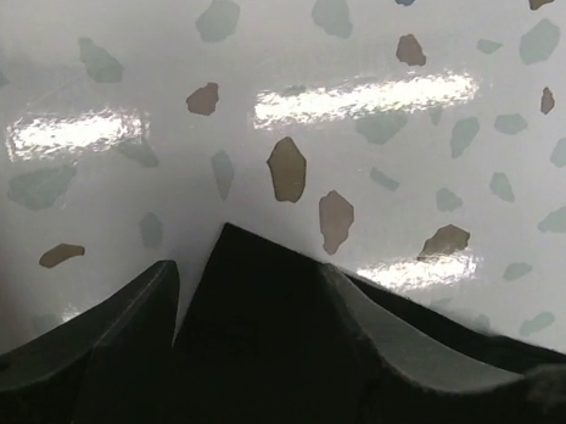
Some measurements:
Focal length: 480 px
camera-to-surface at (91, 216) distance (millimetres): 144
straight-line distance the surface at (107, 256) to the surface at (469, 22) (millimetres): 136
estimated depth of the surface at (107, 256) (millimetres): 148
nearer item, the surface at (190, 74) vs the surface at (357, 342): surface at (357, 342)
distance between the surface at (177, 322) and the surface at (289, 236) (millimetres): 46
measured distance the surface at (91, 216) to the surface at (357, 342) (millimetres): 96
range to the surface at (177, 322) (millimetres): 154
